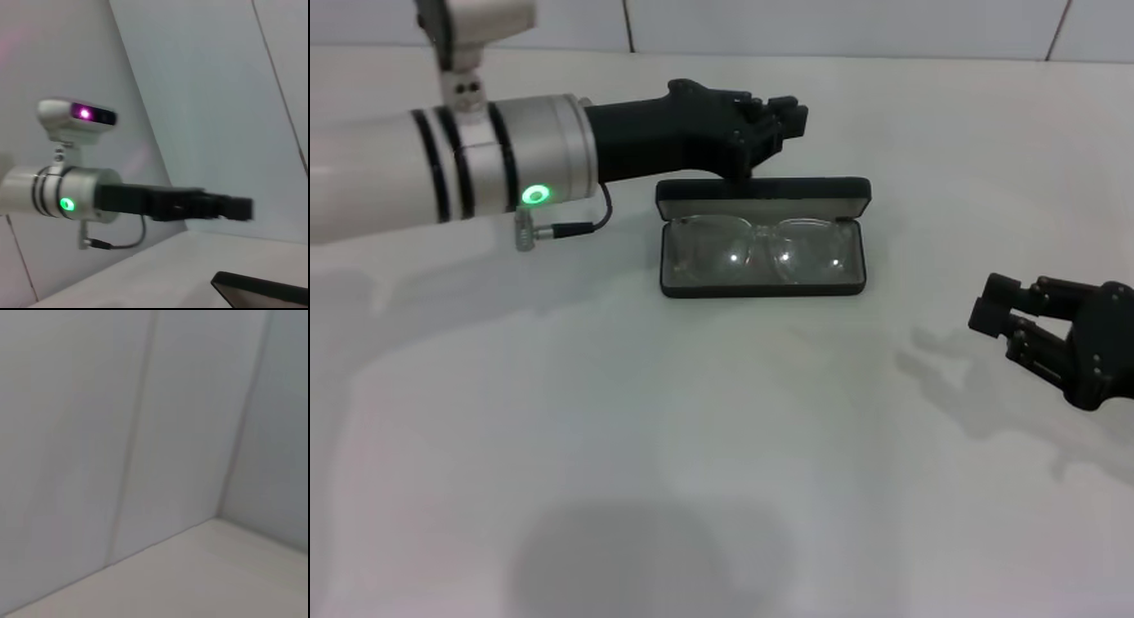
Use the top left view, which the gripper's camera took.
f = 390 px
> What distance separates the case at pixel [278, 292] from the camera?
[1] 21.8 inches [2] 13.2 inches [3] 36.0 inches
[2]
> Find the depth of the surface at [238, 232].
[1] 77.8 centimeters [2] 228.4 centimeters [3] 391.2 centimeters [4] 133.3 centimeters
[1]
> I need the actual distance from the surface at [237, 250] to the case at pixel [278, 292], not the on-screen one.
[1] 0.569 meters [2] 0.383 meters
[2]
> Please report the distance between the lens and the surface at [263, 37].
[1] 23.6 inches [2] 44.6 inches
[1]
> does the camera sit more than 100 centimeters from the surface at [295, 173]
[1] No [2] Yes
[1]
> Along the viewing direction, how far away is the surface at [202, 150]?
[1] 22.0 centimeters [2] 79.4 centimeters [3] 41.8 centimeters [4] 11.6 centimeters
[2]
